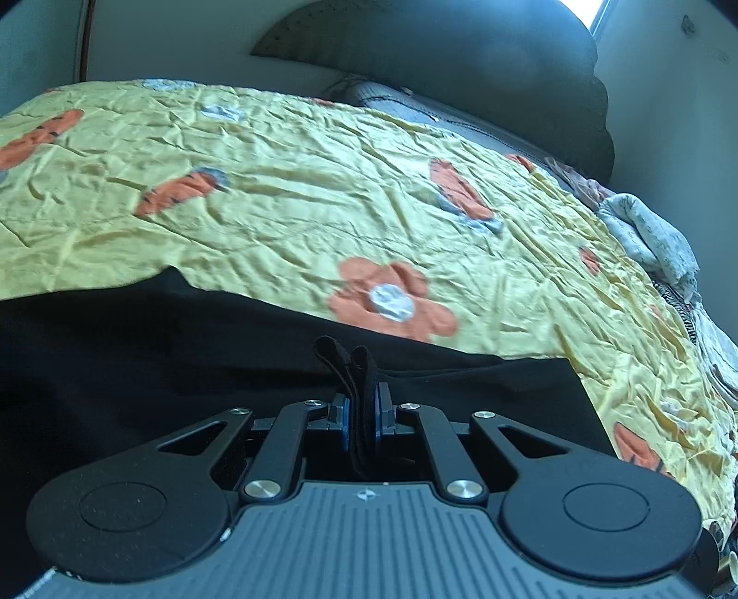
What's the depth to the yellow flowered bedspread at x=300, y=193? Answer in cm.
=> About 31.0 centimetres
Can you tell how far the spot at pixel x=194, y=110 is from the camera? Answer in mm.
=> About 390 millimetres
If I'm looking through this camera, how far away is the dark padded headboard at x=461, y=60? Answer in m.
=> About 1.124 metres
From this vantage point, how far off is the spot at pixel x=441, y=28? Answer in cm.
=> About 101.4 centimetres
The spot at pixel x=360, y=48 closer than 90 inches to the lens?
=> Yep
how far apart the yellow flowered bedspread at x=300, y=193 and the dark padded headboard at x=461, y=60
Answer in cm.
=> About 132.6 centimetres
